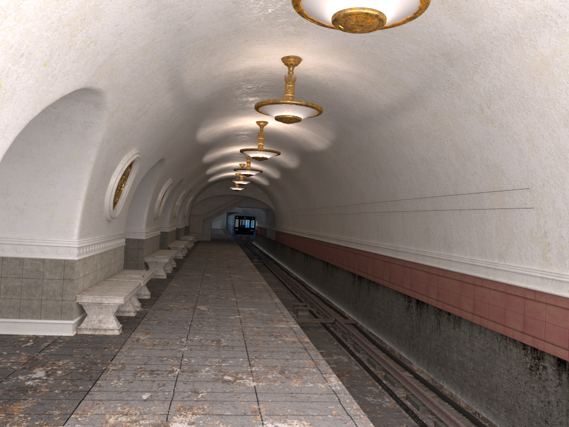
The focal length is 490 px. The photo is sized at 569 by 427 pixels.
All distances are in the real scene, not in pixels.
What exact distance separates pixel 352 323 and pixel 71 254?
839 centimetres

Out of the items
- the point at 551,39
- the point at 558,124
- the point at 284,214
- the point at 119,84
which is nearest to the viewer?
the point at 551,39

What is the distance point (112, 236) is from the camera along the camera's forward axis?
845 cm

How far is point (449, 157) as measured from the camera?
7364 mm

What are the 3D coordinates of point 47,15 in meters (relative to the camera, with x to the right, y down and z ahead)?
(-1.58, -1.32, 3.29)

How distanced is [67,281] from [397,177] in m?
6.21

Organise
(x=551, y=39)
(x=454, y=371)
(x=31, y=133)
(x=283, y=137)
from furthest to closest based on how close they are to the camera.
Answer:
(x=283, y=137)
(x=454, y=371)
(x=31, y=133)
(x=551, y=39)

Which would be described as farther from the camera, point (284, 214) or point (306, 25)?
point (284, 214)

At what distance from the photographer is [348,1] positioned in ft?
11.1

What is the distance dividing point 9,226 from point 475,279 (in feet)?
21.1

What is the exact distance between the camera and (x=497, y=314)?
666cm

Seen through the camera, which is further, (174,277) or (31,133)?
(174,277)

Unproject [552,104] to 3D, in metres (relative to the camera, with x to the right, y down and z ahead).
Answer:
(2.65, -1.08, 4.89)

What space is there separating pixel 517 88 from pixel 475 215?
2.46 m

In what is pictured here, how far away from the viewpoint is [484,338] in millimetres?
7122

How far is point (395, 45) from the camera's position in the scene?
597 cm

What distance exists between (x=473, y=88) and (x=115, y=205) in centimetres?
578

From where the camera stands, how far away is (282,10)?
551 centimetres

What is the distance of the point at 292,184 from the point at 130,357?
608 inches

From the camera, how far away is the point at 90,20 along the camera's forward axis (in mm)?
3798

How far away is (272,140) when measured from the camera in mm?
14611

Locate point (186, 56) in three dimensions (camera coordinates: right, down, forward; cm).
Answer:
(-120, -192, 604)

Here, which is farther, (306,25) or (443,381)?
(443,381)
